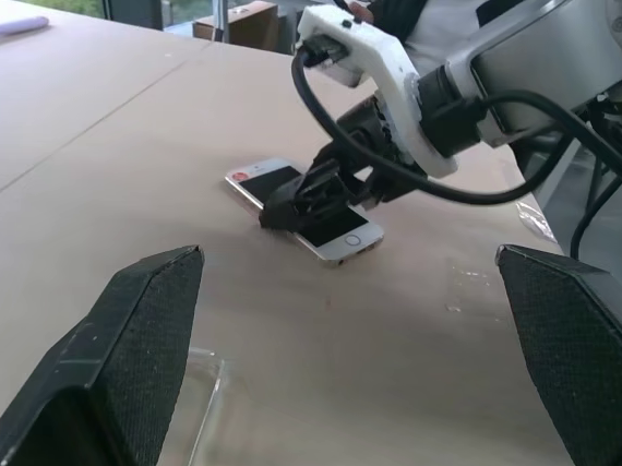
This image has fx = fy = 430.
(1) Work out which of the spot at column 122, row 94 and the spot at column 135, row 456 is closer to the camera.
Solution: the spot at column 135, row 456
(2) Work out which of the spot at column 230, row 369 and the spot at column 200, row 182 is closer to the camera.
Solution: the spot at column 230, row 369
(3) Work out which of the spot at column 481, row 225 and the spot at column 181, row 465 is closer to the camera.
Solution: the spot at column 181, row 465
